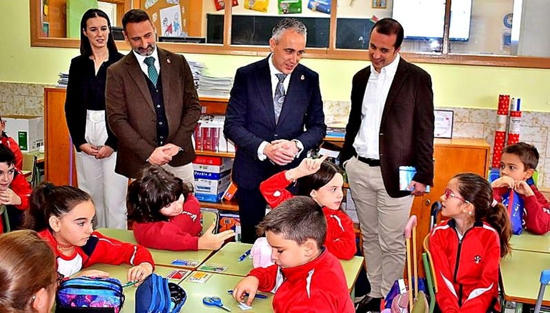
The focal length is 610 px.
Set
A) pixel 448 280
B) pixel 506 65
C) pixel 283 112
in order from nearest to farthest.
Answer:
pixel 448 280, pixel 283 112, pixel 506 65

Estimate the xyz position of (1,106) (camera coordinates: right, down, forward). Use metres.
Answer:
(-2.43, -0.44, 5.40)

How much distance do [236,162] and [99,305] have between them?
1604 millimetres

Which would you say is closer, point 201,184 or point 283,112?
point 283,112

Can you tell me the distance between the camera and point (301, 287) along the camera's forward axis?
2.06 m

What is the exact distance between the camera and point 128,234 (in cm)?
304

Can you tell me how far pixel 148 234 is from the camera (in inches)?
111

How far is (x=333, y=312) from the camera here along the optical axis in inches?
78.7

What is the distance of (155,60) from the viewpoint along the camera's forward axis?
11.4 feet

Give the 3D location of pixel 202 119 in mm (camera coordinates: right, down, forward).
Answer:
(-548, -275, 4582)

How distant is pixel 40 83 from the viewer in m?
5.28

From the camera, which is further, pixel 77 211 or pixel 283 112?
pixel 283 112

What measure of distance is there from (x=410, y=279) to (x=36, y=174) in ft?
10.1

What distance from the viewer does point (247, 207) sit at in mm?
3400

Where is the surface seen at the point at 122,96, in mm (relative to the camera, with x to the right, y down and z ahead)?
(-859, -340, 3441)

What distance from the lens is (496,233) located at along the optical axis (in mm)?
2809

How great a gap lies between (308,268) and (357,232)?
2.38 meters

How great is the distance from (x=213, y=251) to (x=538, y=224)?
69.9 inches

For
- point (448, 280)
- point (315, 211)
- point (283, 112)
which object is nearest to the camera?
point (315, 211)

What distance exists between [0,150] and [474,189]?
248 centimetres

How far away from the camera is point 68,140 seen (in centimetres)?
483

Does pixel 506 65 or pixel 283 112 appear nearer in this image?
pixel 283 112

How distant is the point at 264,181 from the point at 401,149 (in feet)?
2.72
